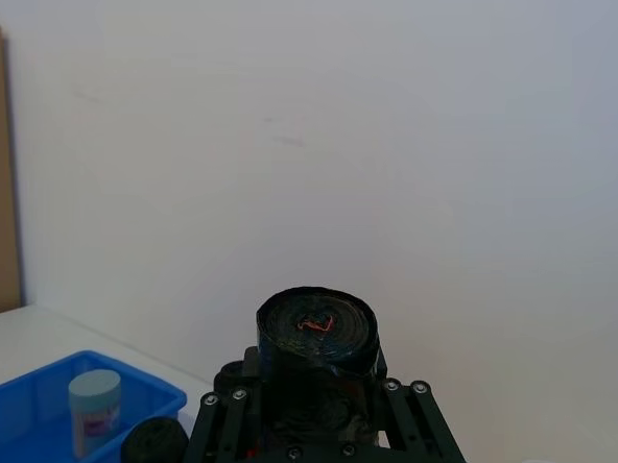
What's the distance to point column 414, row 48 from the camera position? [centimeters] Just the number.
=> 37.3
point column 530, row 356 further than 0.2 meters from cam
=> Yep
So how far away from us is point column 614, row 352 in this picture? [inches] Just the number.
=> 13.3
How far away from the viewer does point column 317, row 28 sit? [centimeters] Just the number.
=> 41.4
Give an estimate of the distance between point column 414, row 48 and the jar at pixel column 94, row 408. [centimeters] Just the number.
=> 47.0
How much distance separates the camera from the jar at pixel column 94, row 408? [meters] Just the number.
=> 0.412
